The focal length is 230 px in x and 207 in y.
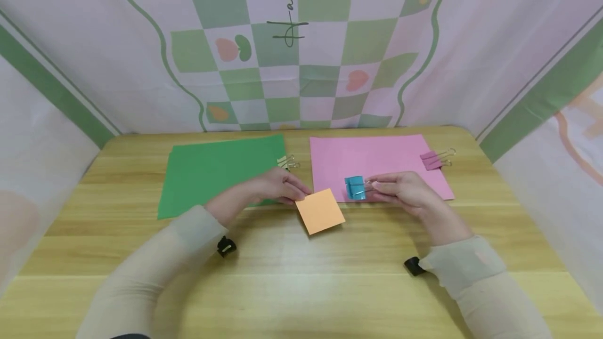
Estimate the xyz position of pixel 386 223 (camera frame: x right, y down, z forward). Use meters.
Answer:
(0.194, 0.123, 0.456)

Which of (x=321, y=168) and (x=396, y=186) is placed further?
(x=321, y=168)

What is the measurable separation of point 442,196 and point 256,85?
1.613 feet

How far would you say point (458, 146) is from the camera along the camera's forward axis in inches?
22.31

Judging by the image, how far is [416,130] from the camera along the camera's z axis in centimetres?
61.0

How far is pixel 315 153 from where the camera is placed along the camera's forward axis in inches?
22.53

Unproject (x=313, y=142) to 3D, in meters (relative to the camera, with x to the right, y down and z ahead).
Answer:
(0.062, -0.079, 0.595)

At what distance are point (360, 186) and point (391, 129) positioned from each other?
0.935 feet

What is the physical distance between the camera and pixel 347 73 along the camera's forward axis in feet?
1.539

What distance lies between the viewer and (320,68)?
1.527 feet

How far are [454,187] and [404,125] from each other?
0.222 m

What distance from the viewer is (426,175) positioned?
52.7 centimetres

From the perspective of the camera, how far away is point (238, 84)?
0.507 meters

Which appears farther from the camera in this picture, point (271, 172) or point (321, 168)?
point (321, 168)

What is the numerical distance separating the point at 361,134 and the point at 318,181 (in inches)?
8.12

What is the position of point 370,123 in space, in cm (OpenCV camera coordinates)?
(22.6, -14.4, 62.8)

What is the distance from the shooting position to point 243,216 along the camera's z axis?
0.480m

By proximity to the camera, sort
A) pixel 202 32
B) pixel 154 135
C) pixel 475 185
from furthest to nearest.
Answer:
pixel 154 135
pixel 475 185
pixel 202 32

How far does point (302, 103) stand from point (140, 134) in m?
0.476

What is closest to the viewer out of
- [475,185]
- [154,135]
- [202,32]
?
[202,32]

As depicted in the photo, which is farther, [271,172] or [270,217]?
[270,217]

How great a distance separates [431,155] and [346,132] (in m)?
0.217

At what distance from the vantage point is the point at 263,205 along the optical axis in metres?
0.500
